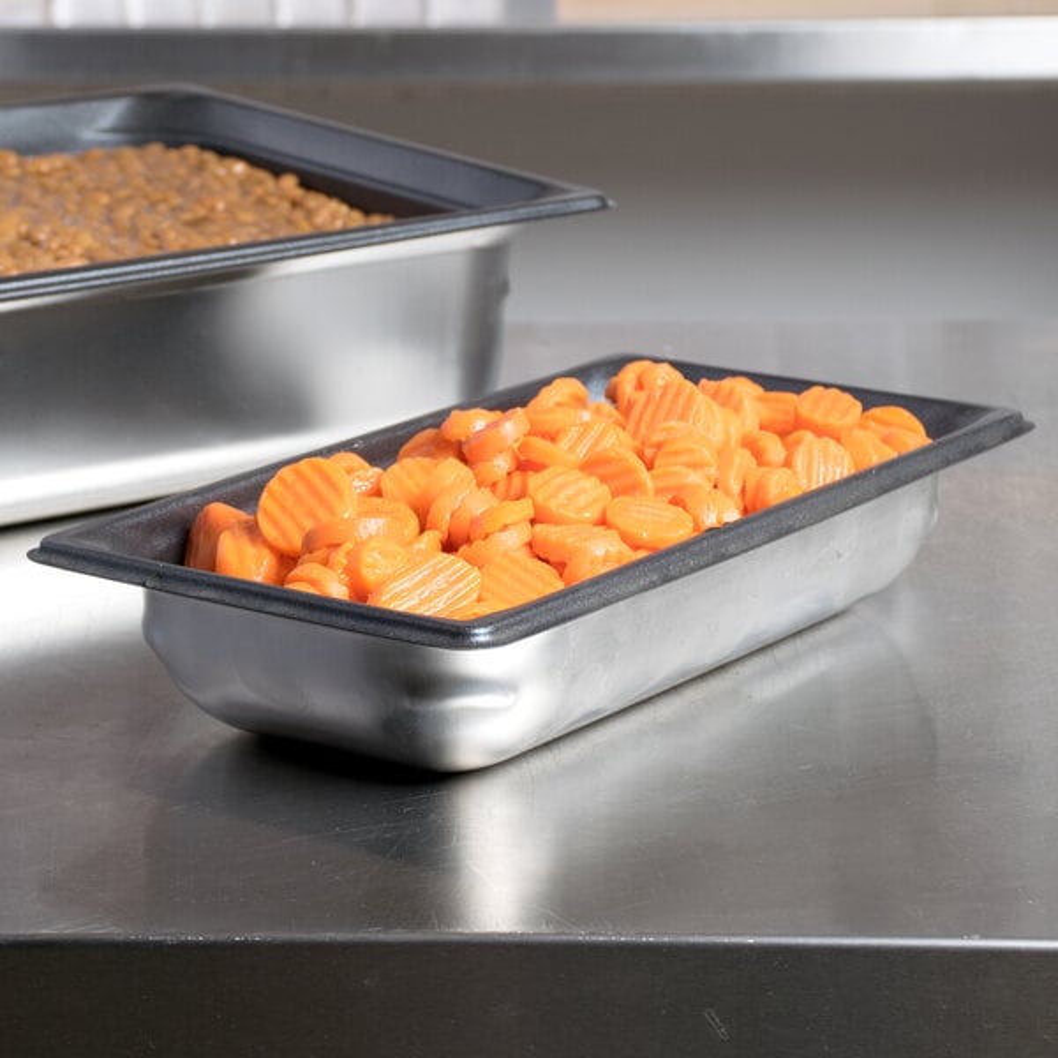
Question: i need the depth for the orange carrot at (431, 586)
Answer: 109 cm.

Question: What's the depth of the spot at (235, 854) in this frame?
Answer: 106 cm.

Question: Could you estimate how far the crinkle-cut carrot slice at (365, 524) is from the camera?
Answer: 113 cm.

Question: Estimate depth: the spot at (6, 640).
Answer: 124 cm.

Question: What depth would a depth sensor at the camera report for the small rectangular steam table pan at (533, 640)?
Answer: 107 cm.

Question: What depth would a depth sensor at the camera report for the pile of carrots?
Answer: 115 cm.

